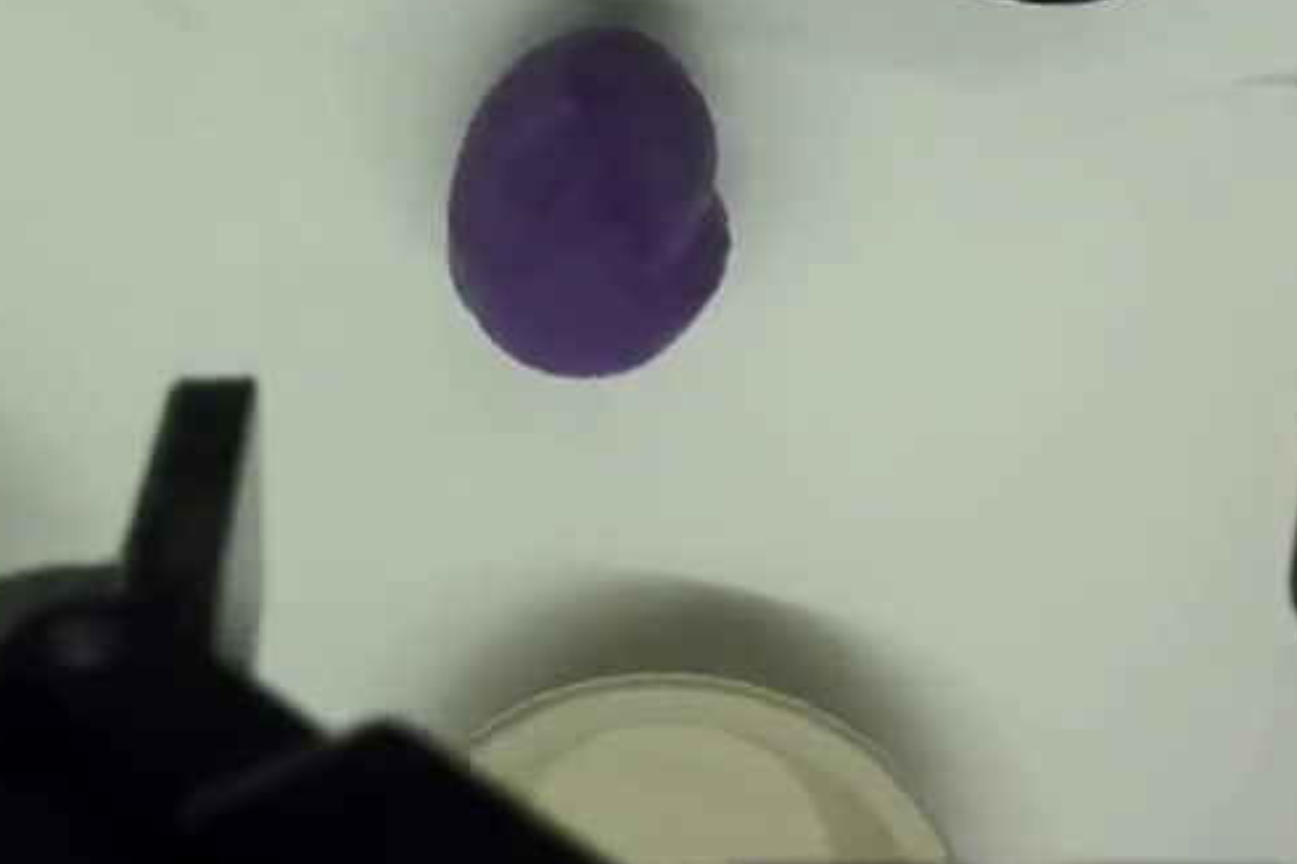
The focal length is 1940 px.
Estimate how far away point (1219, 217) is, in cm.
49.2
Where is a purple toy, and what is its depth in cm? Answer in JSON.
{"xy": [579, 210], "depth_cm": 45.6}
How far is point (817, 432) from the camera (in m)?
0.53
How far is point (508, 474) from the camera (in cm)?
54.3
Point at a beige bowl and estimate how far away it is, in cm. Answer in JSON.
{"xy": [685, 772], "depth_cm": 55.9}
